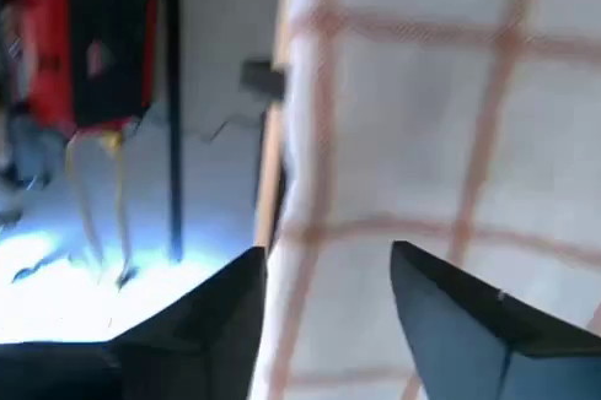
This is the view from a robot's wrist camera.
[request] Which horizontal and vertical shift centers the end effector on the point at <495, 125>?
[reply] 7 centimeters to the right / 2 centimeters up
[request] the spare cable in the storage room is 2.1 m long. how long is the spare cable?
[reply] 2.1 m
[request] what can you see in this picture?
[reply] a blurry close-up of a white cloth with reddish-brown check lines, with two dark gripper fingers at the bottom and a red and black object with a yellowish cord off to the left.
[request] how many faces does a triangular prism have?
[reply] five
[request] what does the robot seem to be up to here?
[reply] maybe handling or folding a cloth, though it's hard to tell
